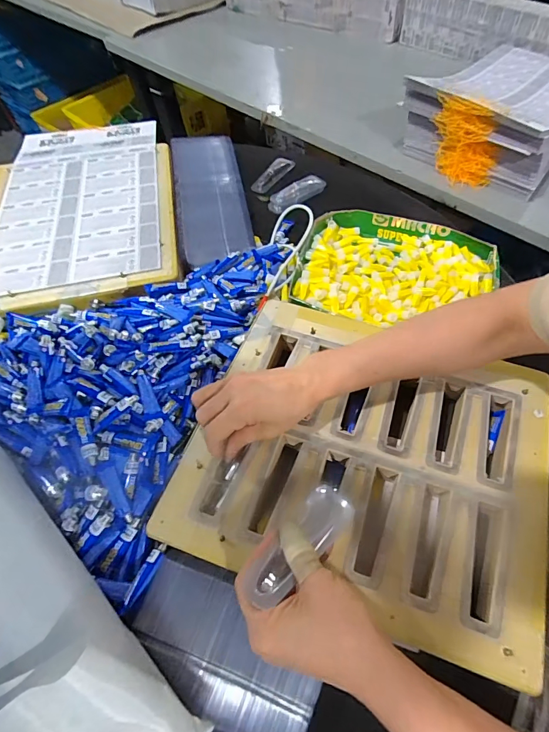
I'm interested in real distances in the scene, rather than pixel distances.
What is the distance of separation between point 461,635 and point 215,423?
26.4 centimetres

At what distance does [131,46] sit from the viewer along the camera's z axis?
1035 mm

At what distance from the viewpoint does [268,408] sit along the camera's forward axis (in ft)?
1.111

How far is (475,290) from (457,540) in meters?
0.328

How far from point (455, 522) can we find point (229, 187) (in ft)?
1.911

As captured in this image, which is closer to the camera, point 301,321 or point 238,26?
point 301,321

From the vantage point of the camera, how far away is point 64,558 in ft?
1.135

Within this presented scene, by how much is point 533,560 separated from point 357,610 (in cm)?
18.1

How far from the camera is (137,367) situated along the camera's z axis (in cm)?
44.0

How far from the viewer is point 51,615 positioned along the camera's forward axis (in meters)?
0.300

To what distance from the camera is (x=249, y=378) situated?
1.149 feet

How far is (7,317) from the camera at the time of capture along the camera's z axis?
20.86 inches

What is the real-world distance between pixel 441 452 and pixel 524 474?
82mm

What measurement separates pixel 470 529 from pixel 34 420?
44.5 cm

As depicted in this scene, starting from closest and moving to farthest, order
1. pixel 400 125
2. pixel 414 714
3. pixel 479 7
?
1. pixel 414 714
2. pixel 400 125
3. pixel 479 7

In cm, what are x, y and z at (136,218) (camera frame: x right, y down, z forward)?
(-20.3, -22.2, 59.6)

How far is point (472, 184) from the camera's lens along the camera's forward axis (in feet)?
2.048

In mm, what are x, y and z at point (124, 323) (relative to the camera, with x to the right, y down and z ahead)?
(-182, -53, 496)

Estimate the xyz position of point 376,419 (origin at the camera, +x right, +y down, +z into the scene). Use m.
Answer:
(0.109, 0.056, 0.392)

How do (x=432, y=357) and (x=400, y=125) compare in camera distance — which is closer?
(x=432, y=357)

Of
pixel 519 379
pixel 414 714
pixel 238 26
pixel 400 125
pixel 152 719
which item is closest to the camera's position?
pixel 414 714

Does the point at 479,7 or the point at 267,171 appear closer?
the point at 267,171

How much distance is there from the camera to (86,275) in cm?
54.1
